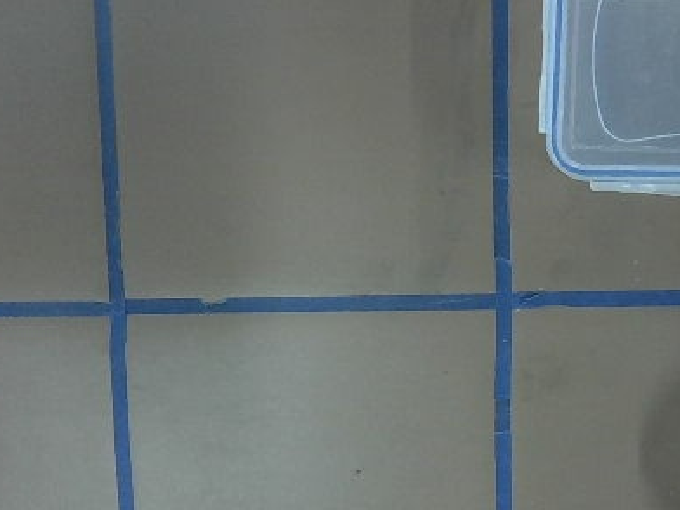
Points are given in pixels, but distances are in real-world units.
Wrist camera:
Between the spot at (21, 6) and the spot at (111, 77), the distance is 0.070 meters.
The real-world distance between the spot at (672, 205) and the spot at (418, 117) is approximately 0.164 meters.
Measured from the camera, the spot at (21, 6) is 0.525 meters away.
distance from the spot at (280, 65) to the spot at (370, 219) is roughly 0.109 meters
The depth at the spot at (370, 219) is 0.502 meters.
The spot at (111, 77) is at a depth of 0.520 meters.
